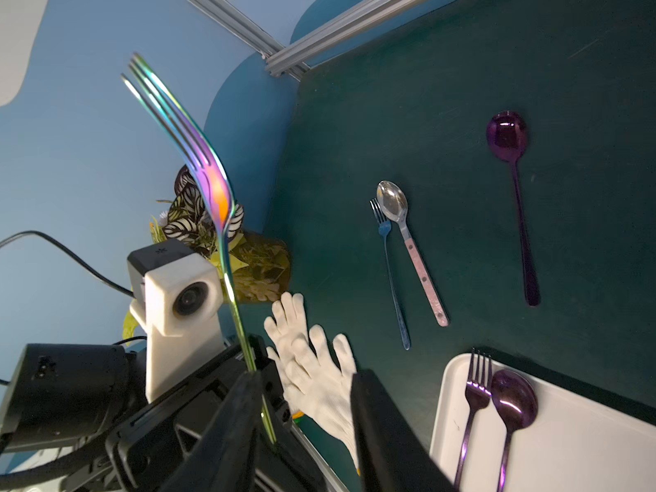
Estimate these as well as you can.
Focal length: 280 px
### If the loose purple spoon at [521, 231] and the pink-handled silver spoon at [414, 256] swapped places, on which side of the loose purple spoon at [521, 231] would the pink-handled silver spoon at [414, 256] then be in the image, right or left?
right

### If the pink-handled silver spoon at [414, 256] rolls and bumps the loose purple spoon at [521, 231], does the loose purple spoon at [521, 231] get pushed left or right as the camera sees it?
right

